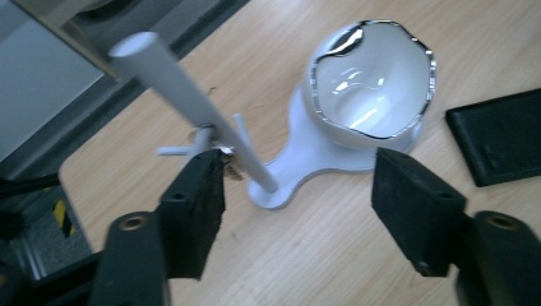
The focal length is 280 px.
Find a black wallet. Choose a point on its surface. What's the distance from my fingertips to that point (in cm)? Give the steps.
Where the fingertips would meet: pixel (294, 171), depth ≈ 11.4 cm
Black wallet: pixel (494, 125), depth ≈ 30.6 cm
Ahead = object depth − fingertip depth = 30.6 − 11.4 = 19.2 cm
Right of the fingertips ≈ 24.0 cm
Down from the fingertips ≈ -3.8 cm
Straight-line distance = √(ahead² + right² + down²) = √(19.2² + 24.0² + (-3.8)²) = 31.0 cm
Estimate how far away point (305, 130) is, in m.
0.36
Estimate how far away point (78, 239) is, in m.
1.14
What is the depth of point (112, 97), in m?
1.32
